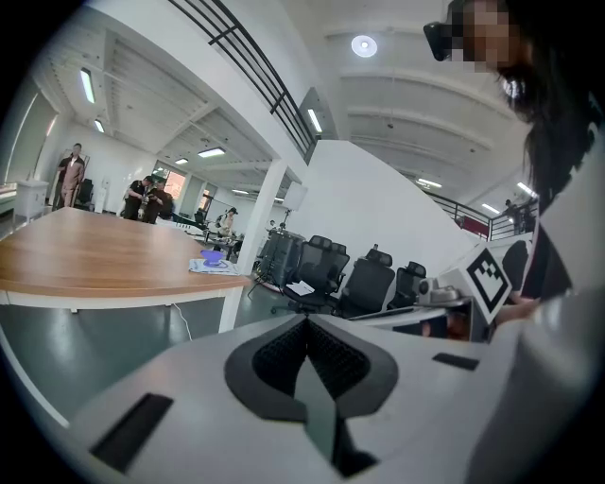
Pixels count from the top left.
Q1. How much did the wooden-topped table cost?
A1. I can't tell the table's price from the photo.

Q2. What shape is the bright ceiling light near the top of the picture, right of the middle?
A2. That ceiling light is round.

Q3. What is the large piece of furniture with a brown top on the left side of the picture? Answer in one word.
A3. Table

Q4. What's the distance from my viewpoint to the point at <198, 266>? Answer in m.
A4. 0.51

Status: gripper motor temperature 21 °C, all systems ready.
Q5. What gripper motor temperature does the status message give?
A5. The status message gives a gripper motor temperature of 21 °C.

